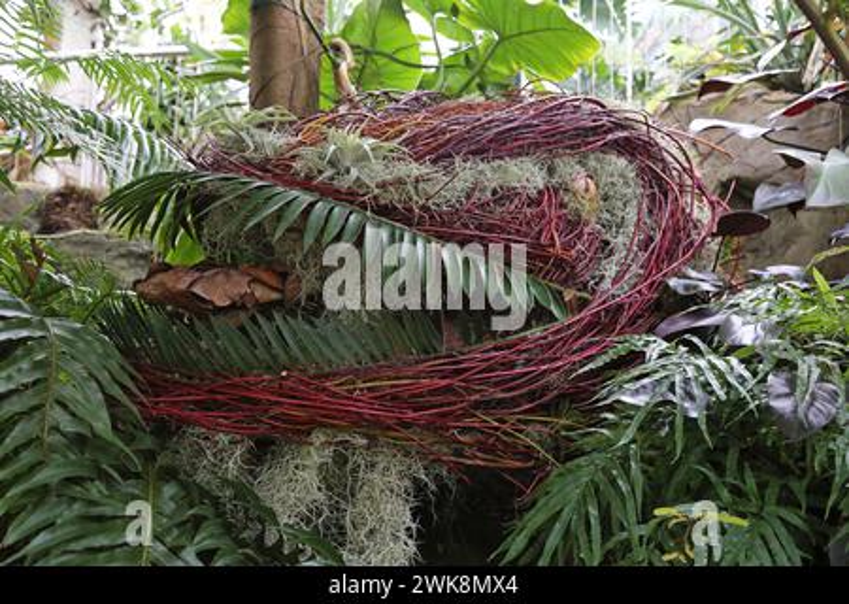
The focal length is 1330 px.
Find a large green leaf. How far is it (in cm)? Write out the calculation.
Location: (283, 214)
Edge pixels: (114, 191), (559, 293)
Apparent size = sqrt((559 - 114)^2 + (293 - 191)^2) = 457 px
Physical size ≈ 103.4 cm
Distance from the camera = focal length * physical size / apparent size = 1330 * 103.4 / 457 = 300.9 cm
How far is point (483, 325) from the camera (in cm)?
302.8
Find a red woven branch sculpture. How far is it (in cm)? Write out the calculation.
Location: (561, 253)
Edge pixels: (210, 429), (680, 146)
Apparent size = sqrt((680 - 210)^2 + (429 - 146)^2) = 549 px
Physical size ≈ 125.2 cm
Distance from the camera = focal length * physical size / apparent size = 1330 * 125.2 / 549 = 303.3 cm
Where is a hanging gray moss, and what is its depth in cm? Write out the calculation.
Location: (317, 489)
Edge pixels: (166, 455), (416, 512)
Apparent size = sqrt((416 - 166)^2 + (512 - 455)^2) = 256 px
Physical size ≈ 56.4 cm
Distance from the camera = focal length * physical size / apparent size = 1330 * 56.4 / 256 = 293.0 cm
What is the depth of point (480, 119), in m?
3.14
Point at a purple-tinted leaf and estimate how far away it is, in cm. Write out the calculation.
Location: (732, 127)
Edge pixels: (691, 123), (791, 129)
Apparent size = sqrt((791 - 691)^2 + (129 - 123)^2) = 100 px
Physical size ≈ 26.9 cm
Distance from the camera = focal length * physical size / apparent size = 1330 * 26.9 / 100 = 357.8 cm
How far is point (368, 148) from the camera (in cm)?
300.9
